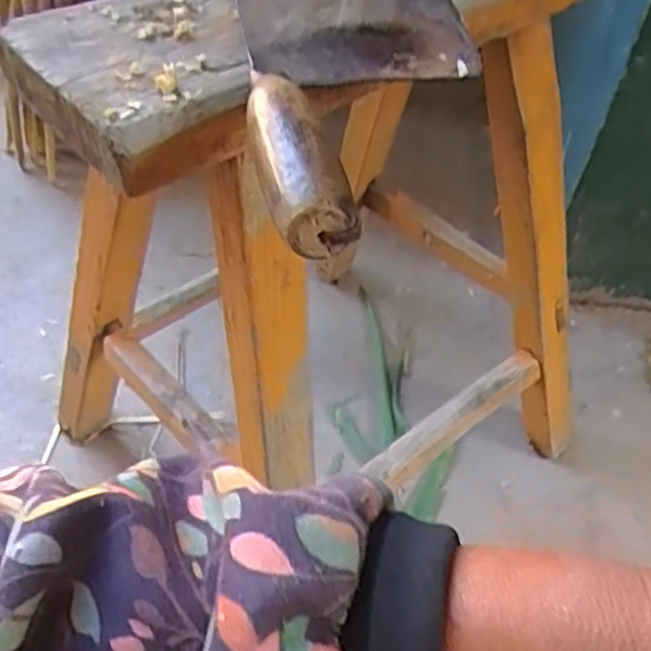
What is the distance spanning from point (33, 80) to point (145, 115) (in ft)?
0.232

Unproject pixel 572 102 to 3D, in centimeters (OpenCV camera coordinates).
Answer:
(24.2, -21.9, 70.7)

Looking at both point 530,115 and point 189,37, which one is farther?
point 530,115

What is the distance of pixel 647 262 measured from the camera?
784 millimetres

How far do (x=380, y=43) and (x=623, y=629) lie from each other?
267mm

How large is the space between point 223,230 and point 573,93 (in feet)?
1.554

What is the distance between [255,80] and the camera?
30.4cm

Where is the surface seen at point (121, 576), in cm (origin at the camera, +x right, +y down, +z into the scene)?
(-5.4, 6.6, 19.8)

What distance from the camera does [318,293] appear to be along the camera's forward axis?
2.896 feet

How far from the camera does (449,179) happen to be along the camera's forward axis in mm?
918

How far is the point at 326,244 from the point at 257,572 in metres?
0.112

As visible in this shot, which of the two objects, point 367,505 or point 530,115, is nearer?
point 367,505

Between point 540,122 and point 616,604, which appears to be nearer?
point 616,604

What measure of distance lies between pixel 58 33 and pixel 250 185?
0.114 m

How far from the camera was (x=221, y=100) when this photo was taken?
0.313 meters

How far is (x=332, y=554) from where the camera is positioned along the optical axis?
0.606ft

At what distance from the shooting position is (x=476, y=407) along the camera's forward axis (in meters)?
0.597

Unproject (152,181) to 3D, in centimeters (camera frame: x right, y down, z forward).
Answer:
(-7.2, -6.0, 31.0)

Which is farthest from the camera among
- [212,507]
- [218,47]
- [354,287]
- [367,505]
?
[354,287]

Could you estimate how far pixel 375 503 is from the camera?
0.205 metres

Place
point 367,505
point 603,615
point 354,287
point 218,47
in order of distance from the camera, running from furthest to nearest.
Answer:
point 354,287
point 218,47
point 367,505
point 603,615

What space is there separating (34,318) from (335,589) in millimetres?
738

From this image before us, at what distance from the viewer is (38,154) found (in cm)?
102.8
